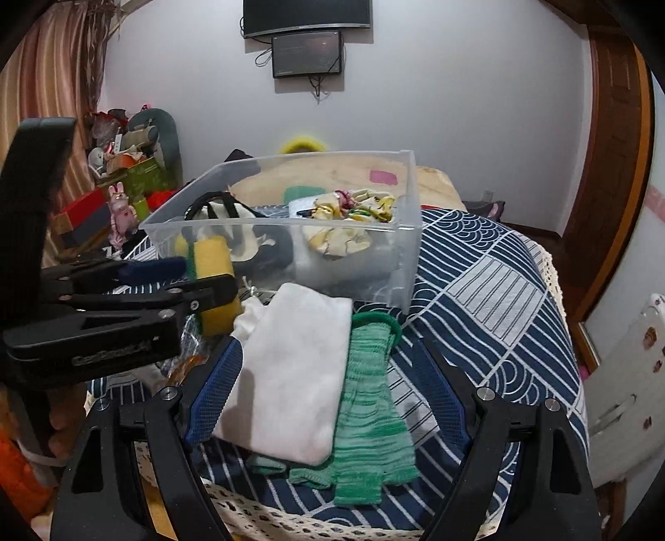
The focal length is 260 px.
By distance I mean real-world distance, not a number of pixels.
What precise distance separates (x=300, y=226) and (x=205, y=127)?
176.1 centimetres

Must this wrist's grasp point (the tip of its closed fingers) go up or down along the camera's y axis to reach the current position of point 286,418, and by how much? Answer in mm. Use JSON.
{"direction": "down", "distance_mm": 31}

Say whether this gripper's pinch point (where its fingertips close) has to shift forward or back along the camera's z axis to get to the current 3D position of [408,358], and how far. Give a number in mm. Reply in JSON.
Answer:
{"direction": "forward", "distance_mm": 33}

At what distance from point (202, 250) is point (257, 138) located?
1579 millimetres

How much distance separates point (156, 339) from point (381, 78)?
1614 mm

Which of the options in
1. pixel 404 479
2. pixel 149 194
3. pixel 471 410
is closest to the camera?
pixel 471 410

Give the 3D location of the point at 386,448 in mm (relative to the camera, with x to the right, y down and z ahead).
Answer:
(29, 81, 99)

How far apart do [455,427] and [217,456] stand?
128 millimetres

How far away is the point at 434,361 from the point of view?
0.292ft

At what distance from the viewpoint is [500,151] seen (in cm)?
126.5

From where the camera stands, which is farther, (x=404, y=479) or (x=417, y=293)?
(x=417, y=293)

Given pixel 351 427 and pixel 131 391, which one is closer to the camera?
pixel 351 427

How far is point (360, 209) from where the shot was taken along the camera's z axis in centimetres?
19.2

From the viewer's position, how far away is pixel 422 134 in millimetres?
1317

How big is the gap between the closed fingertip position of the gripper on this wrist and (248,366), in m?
0.044

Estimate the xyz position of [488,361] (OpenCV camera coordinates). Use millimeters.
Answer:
(115, 59, 146)

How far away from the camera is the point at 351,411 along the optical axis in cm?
12.0

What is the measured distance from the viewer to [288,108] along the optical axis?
51.43 inches

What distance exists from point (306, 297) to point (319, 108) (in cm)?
151.9

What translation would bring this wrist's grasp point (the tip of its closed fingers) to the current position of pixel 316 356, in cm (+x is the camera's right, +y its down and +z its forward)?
(-0.6, 0.7, 0.6)

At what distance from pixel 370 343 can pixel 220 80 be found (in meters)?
1.789

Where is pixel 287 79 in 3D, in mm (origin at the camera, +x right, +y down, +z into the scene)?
(-221, -1167, 1185)

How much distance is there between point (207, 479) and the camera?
9.9 cm

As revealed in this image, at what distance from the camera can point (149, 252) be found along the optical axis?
0.995ft

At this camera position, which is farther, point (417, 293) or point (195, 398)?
point (417, 293)

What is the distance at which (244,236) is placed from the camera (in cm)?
17.7

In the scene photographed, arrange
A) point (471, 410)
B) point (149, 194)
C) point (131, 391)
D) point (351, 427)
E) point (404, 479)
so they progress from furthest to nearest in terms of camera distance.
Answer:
point (149, 194)
point (131, 391)
point (351, 427)
point (404, 479)
point (471, 410)
